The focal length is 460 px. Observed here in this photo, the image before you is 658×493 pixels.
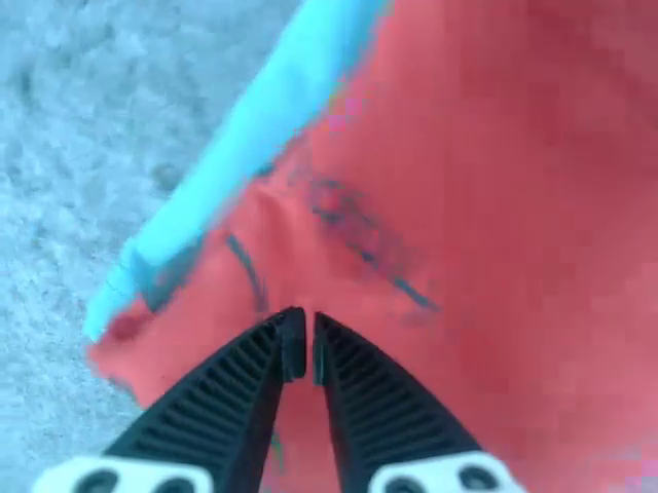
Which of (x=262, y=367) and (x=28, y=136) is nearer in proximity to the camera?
(x=262, y=367)

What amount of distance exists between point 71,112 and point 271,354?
11.1 cm

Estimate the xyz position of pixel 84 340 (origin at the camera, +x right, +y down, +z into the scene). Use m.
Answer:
(-0.105, 0.039, 0.193)

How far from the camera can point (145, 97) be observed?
15.3 centimetres

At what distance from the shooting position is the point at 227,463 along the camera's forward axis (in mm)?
79

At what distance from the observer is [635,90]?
5.67 inches

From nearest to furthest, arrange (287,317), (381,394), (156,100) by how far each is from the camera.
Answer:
(381,394)
(287,317)
(156,100)

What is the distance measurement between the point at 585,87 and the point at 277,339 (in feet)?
0.40

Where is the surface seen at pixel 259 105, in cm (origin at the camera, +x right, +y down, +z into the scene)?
(-2.6, -4.6, 15.2)

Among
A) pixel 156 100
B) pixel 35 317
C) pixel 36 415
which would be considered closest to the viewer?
pixel 156 100

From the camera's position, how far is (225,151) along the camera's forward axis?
0.509 feet

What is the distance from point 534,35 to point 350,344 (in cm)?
10.7

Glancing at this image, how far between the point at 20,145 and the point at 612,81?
19.6 cm

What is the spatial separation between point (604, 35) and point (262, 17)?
0.341 ft

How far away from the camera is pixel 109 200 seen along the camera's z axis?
16.7cm

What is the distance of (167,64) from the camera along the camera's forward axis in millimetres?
149

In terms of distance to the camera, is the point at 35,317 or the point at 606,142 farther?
the point at 35,317

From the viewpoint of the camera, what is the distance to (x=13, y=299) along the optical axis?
185 millimetres

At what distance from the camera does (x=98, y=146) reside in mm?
159

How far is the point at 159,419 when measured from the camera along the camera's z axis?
0.288 feet

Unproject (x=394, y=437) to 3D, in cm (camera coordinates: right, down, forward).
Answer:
(1.0, 3.5, 8.5)

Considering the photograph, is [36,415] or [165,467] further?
[36,415]
